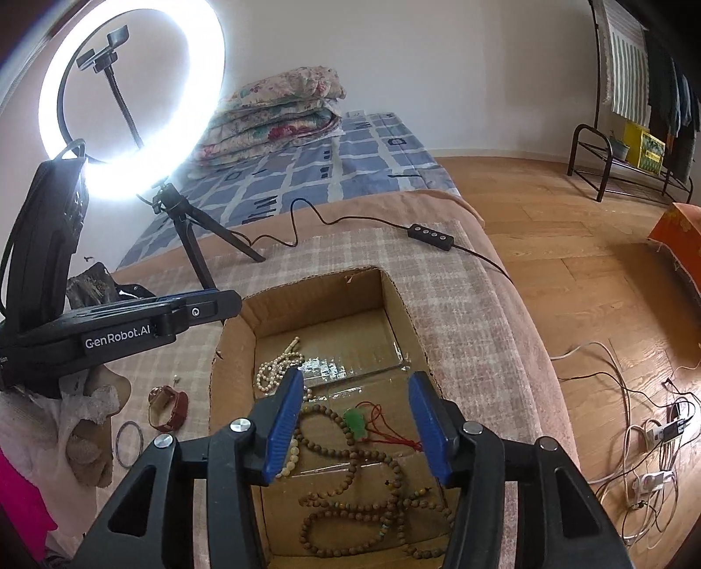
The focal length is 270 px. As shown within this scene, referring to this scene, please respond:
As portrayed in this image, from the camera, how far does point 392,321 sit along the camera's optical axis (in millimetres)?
275

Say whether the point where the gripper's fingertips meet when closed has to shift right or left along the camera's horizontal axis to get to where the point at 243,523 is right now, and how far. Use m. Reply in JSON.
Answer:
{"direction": "left", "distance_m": 0.023}

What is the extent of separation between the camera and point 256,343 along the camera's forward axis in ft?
0.978

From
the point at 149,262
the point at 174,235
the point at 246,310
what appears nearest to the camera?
the point at 246,310

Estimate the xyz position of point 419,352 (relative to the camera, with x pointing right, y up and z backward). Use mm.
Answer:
(51, -37, -200)

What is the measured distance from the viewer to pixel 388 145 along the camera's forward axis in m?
0.757

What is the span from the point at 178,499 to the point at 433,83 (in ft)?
5.478

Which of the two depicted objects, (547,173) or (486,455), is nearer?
(486,455)

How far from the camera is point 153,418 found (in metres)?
0.245

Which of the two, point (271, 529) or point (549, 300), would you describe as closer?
point (271, 529)

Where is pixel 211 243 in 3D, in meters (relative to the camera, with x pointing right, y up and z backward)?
(-0.292, 0.127, -0.495)

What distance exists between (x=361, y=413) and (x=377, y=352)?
63 millimetres

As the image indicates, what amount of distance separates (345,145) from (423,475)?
925 millimetres

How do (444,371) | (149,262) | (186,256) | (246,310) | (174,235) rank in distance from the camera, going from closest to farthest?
1. (444,371)
2. (246,310)
3. (186,256)
4. (149,262)
5. (174,235)

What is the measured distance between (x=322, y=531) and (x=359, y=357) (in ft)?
0.562

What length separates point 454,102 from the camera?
1.120 m

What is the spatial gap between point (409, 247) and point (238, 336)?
25.4cm

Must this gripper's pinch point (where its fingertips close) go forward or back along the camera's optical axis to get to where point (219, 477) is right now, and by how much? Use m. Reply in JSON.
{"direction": "back", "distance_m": 0.082}

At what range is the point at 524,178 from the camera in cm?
111.6

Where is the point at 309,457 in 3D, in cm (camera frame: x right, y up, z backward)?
(-3.8, -13.5, -20.9)

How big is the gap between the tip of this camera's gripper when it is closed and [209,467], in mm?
87

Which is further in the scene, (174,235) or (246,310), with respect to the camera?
(174,235)

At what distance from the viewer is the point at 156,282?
45.1 centimetres

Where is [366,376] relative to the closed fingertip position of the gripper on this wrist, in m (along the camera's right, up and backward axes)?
(0.012, -0.032, -0.122)

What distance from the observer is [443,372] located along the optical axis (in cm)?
24.3

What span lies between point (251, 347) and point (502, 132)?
176.9cm

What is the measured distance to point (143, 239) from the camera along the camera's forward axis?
702 mm
